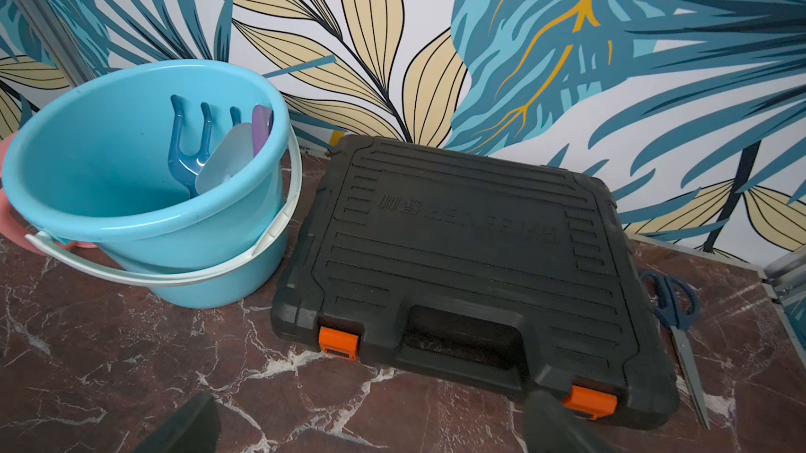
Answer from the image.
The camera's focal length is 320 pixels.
Moving the blue bucket at pixel (x=89, y=181) over to the black case at pixel (x=464, y=258) requires a horizontal shift in the frame to the right.
Along the image's vertical axis, the black case at pixel (x=464, y=258) is displaced from the blue bucket at pixel (x=89, y=181) in this direction: down.
